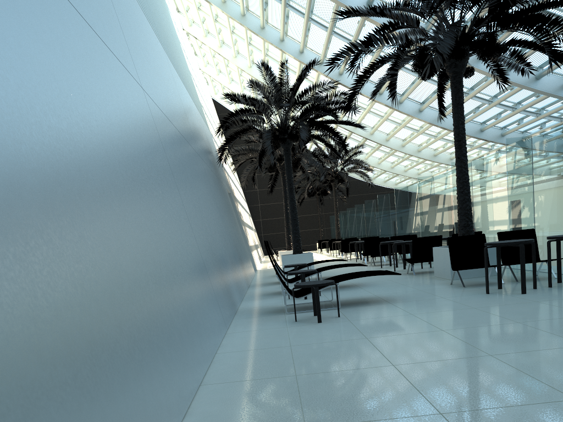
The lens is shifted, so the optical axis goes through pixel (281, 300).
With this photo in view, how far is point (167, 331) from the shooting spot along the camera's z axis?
3.55 m

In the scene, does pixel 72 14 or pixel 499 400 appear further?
pixel 72 14

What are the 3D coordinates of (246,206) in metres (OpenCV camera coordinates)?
(-2.56, -6.84, 35.12)

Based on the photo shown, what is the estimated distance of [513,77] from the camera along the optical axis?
1500 cm

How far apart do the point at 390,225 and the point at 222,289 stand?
14806 millimetres

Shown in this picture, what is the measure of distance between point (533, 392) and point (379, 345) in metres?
1.79

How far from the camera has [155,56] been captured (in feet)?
28.7

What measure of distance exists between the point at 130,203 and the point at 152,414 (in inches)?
69.7

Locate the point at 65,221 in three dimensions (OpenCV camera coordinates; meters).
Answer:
(-1.07, -0.39, 2.38)

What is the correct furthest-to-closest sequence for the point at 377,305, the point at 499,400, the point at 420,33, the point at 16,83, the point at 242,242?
the point at 242,242 → the point at 420,33 → the point at 377,305 → the point at 499,400 → the point at 16,83

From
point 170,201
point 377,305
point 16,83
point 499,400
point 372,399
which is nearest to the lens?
point 16,83

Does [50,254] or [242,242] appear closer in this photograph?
[50,254]

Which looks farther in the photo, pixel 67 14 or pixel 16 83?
pixel 67 14

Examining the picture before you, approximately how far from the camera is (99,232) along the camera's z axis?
2805 millimetres

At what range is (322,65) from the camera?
2063cm

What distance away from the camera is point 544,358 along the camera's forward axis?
378cm

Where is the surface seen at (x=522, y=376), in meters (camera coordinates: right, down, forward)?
(1.71, 0.54, 3.41)

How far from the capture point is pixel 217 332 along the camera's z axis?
5.64 metres

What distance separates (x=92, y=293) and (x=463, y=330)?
390 centimetres

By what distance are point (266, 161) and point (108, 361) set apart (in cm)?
1844

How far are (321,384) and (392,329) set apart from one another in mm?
2002

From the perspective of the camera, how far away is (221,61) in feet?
95.9

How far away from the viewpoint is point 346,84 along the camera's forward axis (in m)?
20.7
